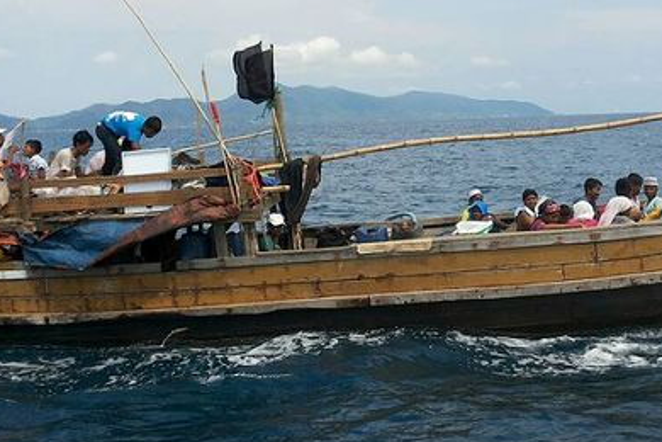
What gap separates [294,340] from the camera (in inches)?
494

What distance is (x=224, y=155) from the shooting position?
1204cm

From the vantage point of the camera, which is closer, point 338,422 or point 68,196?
point 338,422

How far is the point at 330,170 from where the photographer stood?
5921 centimetres

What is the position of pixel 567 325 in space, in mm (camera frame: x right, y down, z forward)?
(3204, 1414, 12233)

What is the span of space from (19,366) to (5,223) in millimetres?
1937

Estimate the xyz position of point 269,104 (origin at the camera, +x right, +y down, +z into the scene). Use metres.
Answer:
(-0.85, -1.61, 12.68)

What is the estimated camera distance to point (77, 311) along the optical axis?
12.9m

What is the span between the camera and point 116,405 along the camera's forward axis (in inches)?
439

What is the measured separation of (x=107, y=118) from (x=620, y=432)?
339 inches

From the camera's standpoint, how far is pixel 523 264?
469 inches

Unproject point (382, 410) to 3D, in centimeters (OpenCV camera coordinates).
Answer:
(60, 215, 1050)

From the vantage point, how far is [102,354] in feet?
42.7

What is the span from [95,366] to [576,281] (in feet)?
21.3

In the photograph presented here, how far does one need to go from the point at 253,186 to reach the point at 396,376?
3100 millimetres

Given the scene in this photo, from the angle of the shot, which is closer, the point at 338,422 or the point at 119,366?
the point at 338,422

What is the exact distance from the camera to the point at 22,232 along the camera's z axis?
1270 centimetres

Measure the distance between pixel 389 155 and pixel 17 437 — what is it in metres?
66.9

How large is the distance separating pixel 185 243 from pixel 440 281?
3596 millimetres

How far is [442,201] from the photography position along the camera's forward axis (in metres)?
35.4
